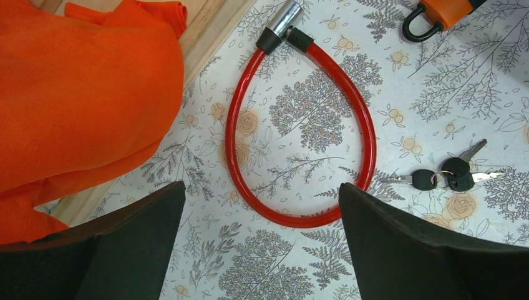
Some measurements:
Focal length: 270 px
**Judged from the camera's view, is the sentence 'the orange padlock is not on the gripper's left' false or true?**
true

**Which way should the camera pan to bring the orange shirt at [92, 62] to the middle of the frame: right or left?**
left

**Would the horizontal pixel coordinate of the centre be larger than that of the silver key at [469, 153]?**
no

